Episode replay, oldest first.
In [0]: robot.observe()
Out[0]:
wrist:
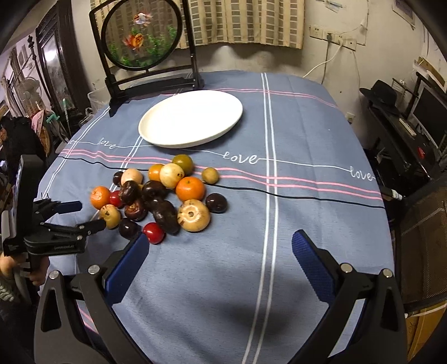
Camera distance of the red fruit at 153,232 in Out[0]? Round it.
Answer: I'd say 22 centimeters.
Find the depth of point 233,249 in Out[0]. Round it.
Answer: Looks like 22 centimeters.
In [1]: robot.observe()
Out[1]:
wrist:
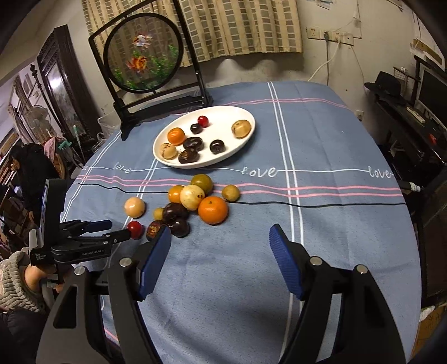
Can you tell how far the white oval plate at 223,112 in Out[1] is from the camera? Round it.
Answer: 46 centimeters from the camera.
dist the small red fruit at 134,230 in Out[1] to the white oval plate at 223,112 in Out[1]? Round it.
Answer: That's roughly 38 centimeters.
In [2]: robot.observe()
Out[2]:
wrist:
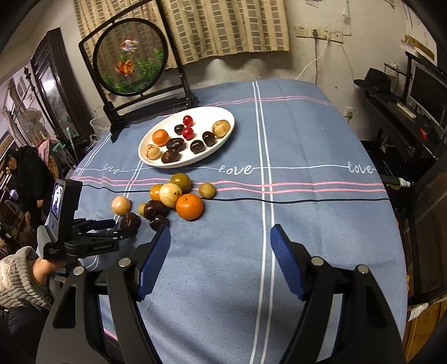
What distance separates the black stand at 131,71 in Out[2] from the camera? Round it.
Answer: Maybe 44 centimeters.
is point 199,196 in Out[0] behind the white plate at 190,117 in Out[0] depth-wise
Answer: no
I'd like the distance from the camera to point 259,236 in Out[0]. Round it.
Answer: It's about 22 centimeters away.
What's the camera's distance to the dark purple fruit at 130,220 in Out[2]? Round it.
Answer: The camera is 27 centimeters from the dark purple fruit at 130,220 in Out[2].
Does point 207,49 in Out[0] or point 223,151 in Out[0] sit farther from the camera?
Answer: point 207,49 in Out[0]
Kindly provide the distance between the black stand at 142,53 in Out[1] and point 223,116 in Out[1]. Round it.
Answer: Approximately 36 centimeters.
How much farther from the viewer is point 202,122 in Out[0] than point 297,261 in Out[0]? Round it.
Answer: Roughly 20 centimeters farther from the camera.
